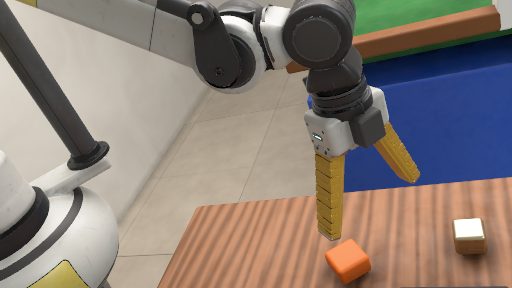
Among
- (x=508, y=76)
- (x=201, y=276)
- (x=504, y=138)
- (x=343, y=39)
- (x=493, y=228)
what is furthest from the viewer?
(x=504, y=138)

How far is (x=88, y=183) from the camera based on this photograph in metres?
2.288

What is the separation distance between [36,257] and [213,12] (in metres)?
0.579

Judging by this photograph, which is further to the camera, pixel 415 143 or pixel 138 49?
pixel 138 49

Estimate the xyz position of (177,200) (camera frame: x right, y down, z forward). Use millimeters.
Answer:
(-422, 304, 2432)

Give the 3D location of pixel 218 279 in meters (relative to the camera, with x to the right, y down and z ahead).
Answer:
(-0.061, 0.220, 0.736)

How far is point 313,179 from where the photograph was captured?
7.148 feet

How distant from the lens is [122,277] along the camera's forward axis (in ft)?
6.795

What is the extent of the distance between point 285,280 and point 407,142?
76.0cm

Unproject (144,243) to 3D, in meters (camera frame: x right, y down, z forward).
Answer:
(-0.548, 0.489, 2.223)

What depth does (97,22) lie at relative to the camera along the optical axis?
497 millimetres

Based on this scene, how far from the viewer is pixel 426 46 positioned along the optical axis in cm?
115.5

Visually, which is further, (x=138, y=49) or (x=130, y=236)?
(x=138, y=49)

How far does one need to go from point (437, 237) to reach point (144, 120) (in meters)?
2.345

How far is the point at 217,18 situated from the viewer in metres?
0.431

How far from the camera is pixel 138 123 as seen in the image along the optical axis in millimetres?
2724

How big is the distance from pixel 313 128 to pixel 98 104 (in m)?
2.128

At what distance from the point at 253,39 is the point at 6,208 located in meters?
0.560

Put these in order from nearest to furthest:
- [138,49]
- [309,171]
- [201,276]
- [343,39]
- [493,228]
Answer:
1. [343,39]
2. [493,228]
3. [201,276]
4. [309,171]
5. [138,49]

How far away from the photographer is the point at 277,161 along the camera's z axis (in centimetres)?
241.0

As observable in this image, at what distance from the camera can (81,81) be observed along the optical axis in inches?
92.08

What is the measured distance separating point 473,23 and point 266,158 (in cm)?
153.4
